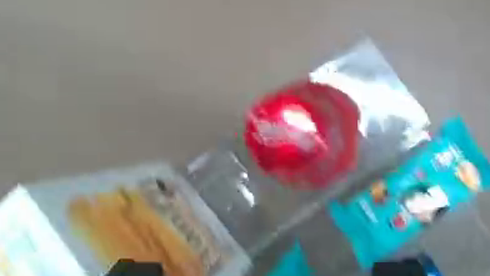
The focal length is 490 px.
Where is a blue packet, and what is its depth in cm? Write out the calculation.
Location: (449, 169)
Edges: (346, 236), (478, 147)
Size in the image = sqrt((478 - 346)^2 + (236 - 147)^2) = 159 px
Actual size: about 11.8 cm
Depth = focal length * actual size / size in the image = 490 * 11.8 / 159 = 36.4 cm
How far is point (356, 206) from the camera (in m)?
0.361
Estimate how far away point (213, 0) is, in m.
0.503
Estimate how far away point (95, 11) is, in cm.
51.7
